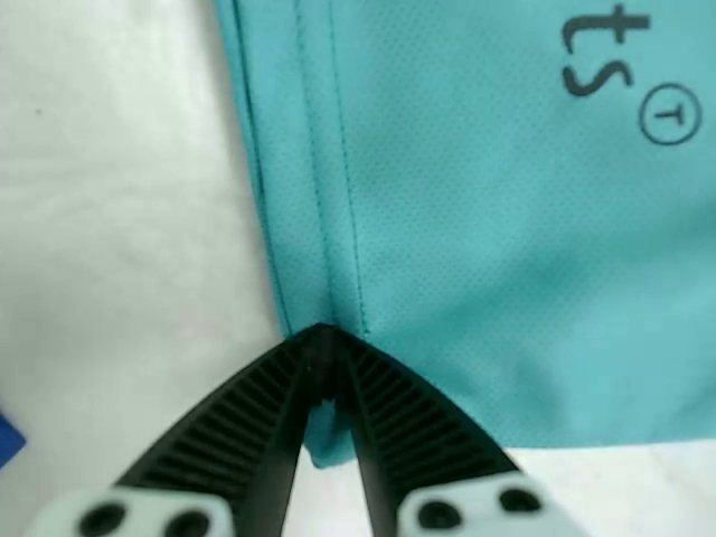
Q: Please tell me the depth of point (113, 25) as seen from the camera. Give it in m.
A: Measured from the camera, point (113, 25) is 0.102 m away.
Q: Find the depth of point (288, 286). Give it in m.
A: Point (288, 286) appears at a camera distance of 0.120 m.
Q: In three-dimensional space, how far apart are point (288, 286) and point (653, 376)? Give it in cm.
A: The segment joining point (288, 286) and point (653, 376) has a length of 9.3 cm.
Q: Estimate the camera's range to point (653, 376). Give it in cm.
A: Measured from the camera, point (653, 376) is 12.7 cm away.
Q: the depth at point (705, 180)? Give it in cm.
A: From the viewpoint of this photo, point (705, 180) is 11.7 cm away.
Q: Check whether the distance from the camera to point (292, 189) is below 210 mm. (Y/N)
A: Y
